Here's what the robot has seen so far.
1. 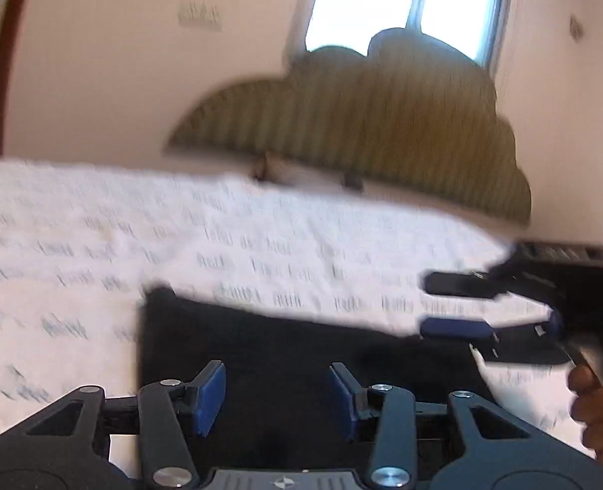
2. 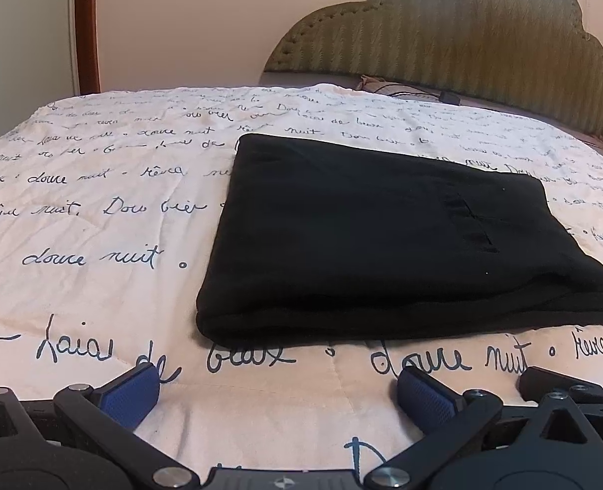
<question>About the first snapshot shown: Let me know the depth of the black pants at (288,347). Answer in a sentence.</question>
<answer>The distance from the camera to the black pants at (288,347) is 26.1 cm.</answer>
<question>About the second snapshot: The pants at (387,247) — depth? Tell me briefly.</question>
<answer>The depth of the pants at (387,247) is 18.7 cm.</answer>
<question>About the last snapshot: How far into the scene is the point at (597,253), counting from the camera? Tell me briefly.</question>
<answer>The point at (597,253) is at a depth of 26.3 cm.</answer>
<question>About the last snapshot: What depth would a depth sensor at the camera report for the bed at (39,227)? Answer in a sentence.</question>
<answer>The z-distance from the camera to the bed at (39,227) is 21.6 cm.</answer>
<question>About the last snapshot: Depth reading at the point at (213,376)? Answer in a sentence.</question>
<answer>The point at (213,376) lies at roughly 14.2 cm from the camera.</answer>
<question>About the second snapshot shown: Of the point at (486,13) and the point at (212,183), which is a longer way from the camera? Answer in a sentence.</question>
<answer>Ranking the point at (486,13) and the point at (212,183) by depth, the farther comes out as the point at (486,13).</answer>
